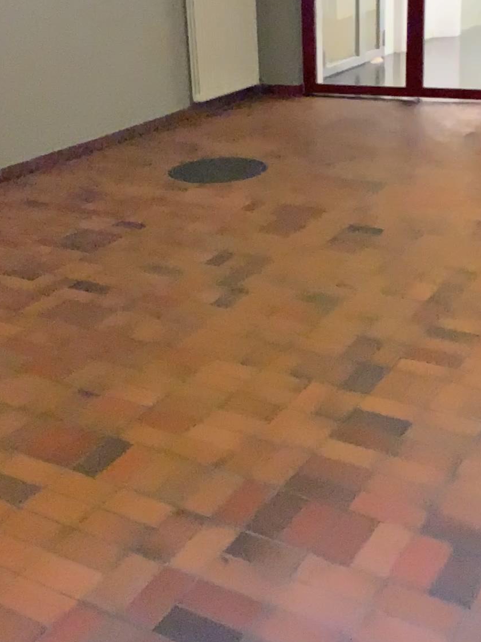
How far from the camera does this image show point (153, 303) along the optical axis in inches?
154

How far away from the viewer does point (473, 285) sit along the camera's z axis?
3.90 meters

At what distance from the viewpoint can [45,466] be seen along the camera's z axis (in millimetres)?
2774

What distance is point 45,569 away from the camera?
2346mm

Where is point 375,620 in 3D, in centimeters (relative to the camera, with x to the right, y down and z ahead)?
(31, 68, 213)

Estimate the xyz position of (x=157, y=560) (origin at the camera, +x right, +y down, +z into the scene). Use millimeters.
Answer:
(-212, 604, 2361)

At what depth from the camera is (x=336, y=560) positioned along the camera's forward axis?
233 cm

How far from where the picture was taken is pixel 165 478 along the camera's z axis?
2687mm

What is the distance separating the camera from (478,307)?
370cm

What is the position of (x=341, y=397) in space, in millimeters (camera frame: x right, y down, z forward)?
(339, 256, 3091)

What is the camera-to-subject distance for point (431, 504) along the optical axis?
2.52 metres

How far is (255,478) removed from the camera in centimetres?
267
